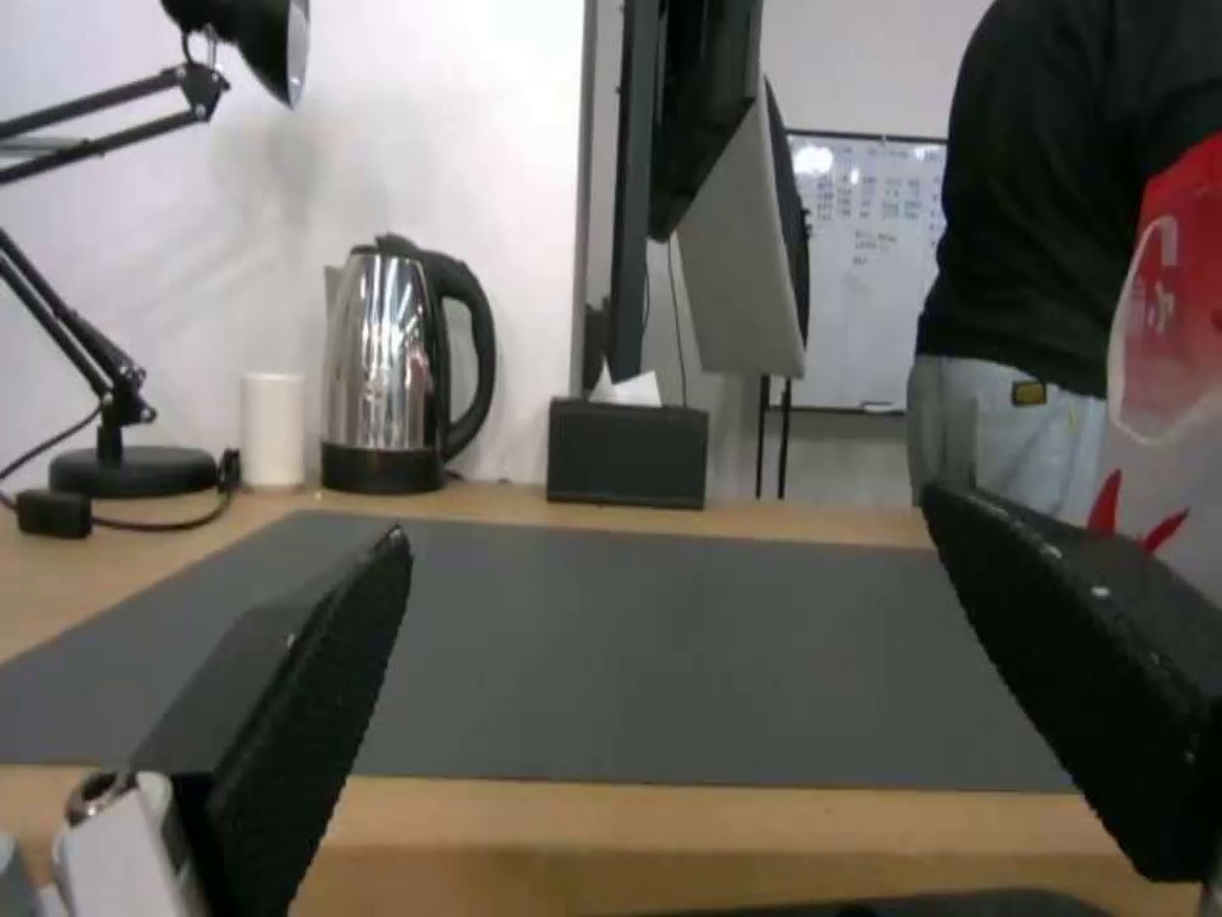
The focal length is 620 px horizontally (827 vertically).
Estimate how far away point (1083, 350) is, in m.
0.989
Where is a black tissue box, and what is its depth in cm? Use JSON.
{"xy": [612, 454], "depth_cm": 76.4}
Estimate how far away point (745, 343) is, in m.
1.993
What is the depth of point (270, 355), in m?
0.846
